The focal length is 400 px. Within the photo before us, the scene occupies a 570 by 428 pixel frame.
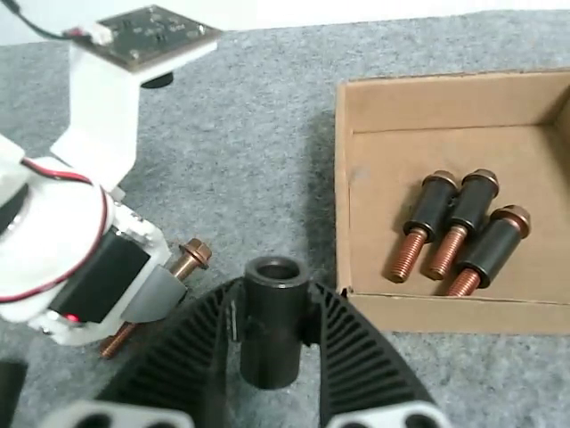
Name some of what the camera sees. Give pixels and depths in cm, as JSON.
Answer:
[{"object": "black sleeve", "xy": [271, 325], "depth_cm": 11.1}, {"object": "cardboard box", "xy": [427, 102], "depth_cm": 27.1}]

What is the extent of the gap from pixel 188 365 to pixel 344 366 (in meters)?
0.03

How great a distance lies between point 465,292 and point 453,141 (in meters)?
0.12

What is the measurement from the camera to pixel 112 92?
0.435 ft

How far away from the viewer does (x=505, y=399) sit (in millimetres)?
172

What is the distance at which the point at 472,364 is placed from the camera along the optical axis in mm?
183

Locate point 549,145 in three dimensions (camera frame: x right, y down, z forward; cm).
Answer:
(16.8, -4.5, 26.6)

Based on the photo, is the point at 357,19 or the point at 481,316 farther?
the point at 357,19

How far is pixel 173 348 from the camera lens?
0.09 metres

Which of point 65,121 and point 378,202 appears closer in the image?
point 378,202

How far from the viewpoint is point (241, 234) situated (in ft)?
0.81

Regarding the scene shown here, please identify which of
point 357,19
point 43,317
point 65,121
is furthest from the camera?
point 357,19

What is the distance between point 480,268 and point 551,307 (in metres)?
0.04

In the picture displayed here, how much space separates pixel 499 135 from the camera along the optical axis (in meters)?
0.28

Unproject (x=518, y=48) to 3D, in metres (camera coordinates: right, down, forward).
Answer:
(0.194, -0.144, 0.349)

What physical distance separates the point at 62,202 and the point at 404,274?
0.508 ft

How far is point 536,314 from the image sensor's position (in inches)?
6.68

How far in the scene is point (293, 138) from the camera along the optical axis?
11.83 inches
